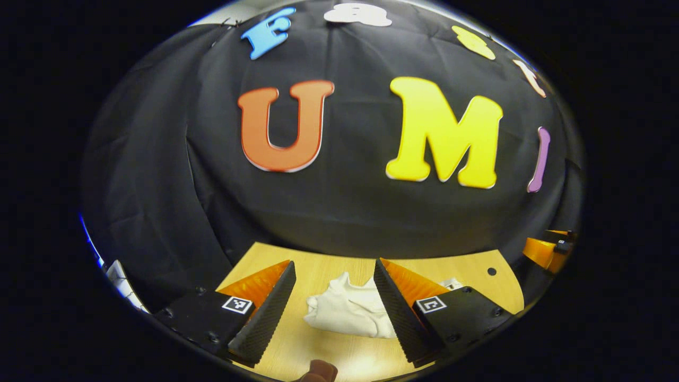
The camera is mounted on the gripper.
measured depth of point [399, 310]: 8 cm
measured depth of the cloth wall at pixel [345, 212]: 39 cm
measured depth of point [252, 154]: 37 cm
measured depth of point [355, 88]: 28 cm
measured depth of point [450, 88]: 23 cm
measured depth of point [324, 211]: 40 cm
